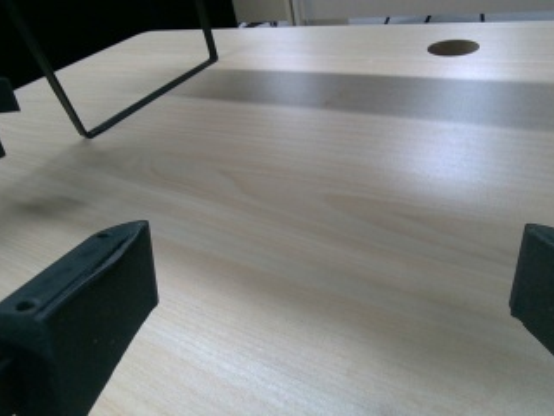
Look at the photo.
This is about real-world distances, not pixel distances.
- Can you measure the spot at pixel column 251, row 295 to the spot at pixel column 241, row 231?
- 5.0 centimeters
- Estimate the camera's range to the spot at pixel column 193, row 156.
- 31.0 centimeters
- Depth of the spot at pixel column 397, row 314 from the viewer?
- 16.8 centimeters
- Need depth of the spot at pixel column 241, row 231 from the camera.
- 23.1 centimeters
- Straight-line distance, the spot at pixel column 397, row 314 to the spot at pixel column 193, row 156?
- 20.8 centimeters
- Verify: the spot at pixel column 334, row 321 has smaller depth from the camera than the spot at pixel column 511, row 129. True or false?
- true
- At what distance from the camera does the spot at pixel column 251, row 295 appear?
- 19.1 centimeters
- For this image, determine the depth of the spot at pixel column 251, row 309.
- 18.5 centimeters
